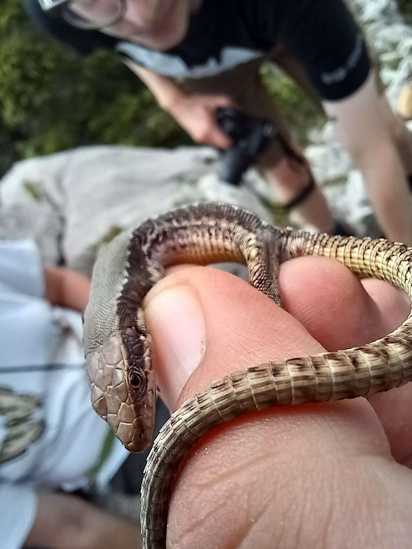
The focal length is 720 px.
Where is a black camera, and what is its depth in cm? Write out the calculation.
Position in the image: (242, 141)
Endpoints: (234, 184), (247, 115)
Apparent size = sqrt((247 - 234)**2 + (184 - 115)**2) = 70 px
True size ~ 13.0 cm
Depth = focal length * true size / apparent size = 720 * 13.0 / 70 = 133.7 cm
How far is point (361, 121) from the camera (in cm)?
119.1
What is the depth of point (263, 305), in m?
0.77
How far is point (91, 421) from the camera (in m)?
1.10
